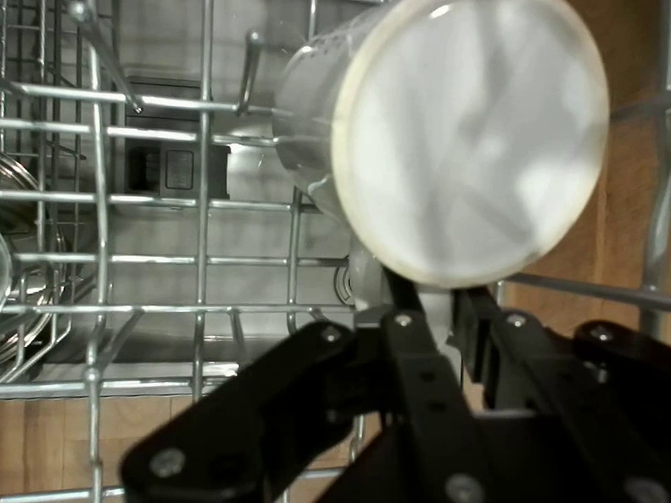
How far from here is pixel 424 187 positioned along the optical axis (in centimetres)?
13.2

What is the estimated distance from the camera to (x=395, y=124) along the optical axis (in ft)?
0.415

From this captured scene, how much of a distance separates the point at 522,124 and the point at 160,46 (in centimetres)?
56.6

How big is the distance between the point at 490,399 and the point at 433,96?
79mm

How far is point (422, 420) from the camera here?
8.5 cm

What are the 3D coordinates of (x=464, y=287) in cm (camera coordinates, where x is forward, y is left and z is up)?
(14.9, -3.8, -1.0)

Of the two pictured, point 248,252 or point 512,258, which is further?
point 248,252

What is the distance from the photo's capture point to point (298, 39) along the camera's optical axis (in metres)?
0.621

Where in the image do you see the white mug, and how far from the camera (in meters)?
(471, 146), 0.131 meters

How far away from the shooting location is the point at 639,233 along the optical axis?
0.956m

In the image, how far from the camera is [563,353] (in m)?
0.110

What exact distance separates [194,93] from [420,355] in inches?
22.13

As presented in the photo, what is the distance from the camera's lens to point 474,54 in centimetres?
12.4

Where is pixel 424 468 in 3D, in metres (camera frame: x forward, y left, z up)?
(0.072, -0.013, -0.031)

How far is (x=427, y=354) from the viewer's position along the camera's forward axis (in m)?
0.107

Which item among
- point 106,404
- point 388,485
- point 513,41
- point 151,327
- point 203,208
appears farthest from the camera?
point 106,404

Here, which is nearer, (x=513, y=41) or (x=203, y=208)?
(x=513, y=41)
